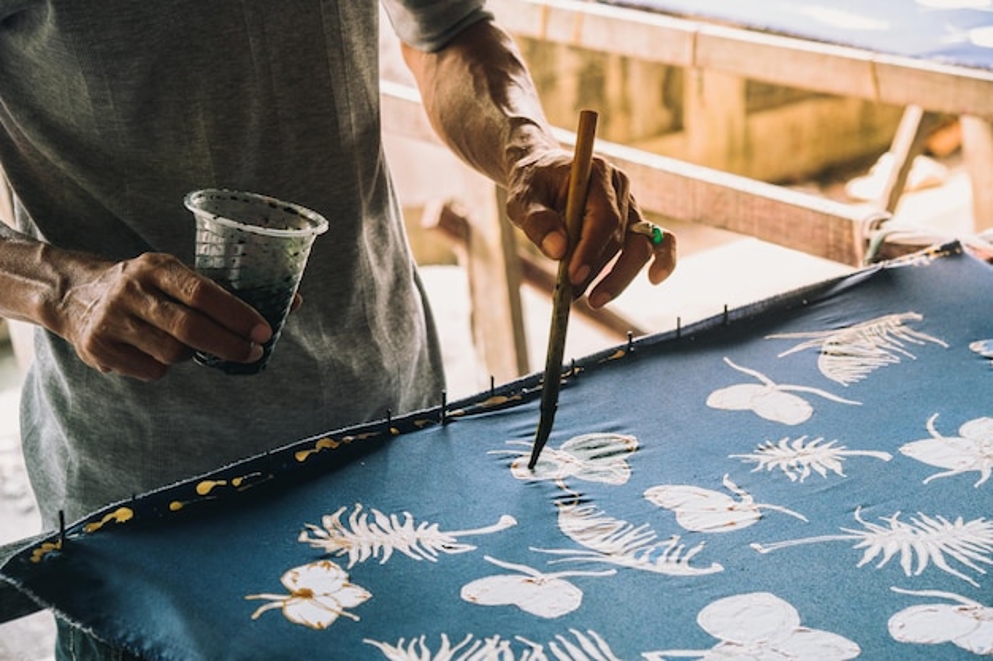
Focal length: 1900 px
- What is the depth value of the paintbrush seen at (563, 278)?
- Somewhere near 49.4 in.
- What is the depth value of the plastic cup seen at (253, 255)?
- Somewhere near 45.0 in.
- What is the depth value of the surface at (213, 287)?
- Somewhere near 44.1 in.
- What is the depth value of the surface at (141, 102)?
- Somewhere near 52.3 in.
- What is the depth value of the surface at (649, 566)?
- Somewhere near 45.2 in.
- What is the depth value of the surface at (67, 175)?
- Somewhere near 52.9 in.
